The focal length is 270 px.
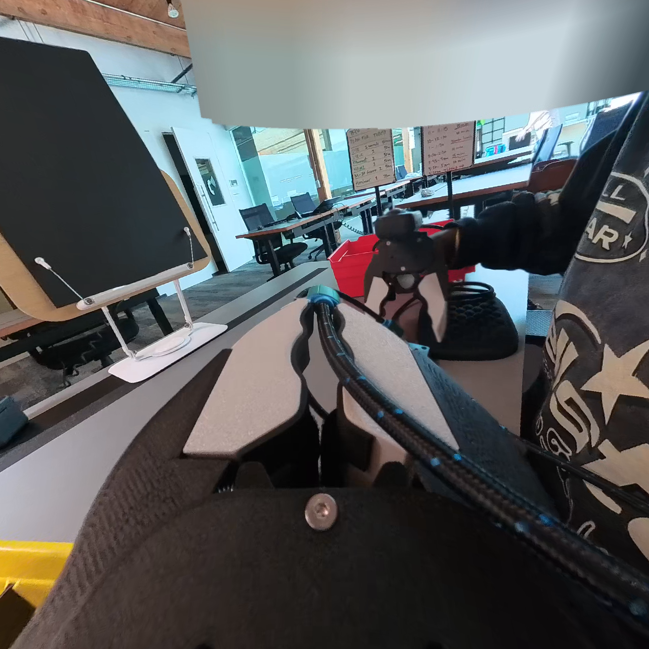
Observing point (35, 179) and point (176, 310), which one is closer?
point (35, 179)

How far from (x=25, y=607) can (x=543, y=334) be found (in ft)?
1.935

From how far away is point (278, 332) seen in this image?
0.338ft

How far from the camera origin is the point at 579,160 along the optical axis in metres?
0.353

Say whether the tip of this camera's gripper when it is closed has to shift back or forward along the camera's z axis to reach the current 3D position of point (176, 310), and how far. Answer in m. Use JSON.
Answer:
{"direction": "forward", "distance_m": 3.547}

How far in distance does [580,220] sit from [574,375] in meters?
0.277

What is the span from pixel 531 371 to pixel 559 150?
6.022 meters

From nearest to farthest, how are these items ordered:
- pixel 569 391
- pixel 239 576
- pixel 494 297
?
pixel 239 576, pixel 569 391, pixel 494 297

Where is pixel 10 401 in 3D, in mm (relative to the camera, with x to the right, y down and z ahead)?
(-521, 128, 452)

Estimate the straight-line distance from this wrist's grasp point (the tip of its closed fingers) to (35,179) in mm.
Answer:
611

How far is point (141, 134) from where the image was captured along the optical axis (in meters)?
4.068

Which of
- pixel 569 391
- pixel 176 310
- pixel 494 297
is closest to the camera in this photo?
pixel 569 391

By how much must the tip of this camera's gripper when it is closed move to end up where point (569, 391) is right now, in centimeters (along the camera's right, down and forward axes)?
(18.4, 6.0, 6.0)

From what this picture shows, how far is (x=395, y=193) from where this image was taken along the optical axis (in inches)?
182.04

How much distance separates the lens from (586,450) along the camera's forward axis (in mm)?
180

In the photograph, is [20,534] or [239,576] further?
[20,534]

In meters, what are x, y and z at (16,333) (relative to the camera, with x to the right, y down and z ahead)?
(-1.512, 0.042, 1.337)

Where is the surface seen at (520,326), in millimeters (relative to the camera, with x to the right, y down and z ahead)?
(278, 3, 387)

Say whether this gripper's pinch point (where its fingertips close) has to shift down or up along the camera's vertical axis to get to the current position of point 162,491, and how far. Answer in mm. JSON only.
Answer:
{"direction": "down", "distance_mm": 44}

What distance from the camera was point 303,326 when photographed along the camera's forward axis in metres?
0.108

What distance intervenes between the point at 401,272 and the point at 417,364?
12.06 inches

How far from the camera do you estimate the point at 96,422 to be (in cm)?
42.1

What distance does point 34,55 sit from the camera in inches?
18.96

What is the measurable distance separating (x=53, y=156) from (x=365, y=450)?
0.702 m

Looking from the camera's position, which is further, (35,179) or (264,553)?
(35,179)

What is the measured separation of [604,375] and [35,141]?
2.619ft

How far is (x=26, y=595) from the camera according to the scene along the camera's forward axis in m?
0.162
